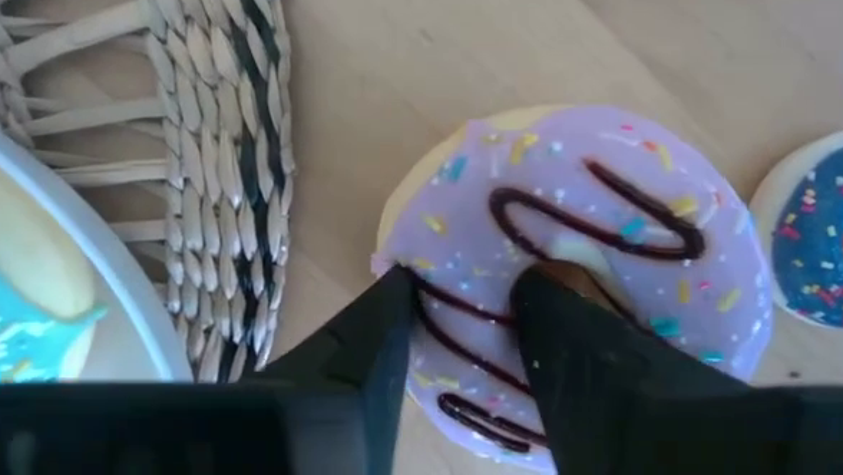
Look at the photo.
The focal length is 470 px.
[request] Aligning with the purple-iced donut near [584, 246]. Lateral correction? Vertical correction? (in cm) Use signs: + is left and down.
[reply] -2.1, -1.8
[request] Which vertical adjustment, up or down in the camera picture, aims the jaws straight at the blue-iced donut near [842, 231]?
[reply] up
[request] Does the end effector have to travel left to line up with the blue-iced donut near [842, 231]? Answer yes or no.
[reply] no
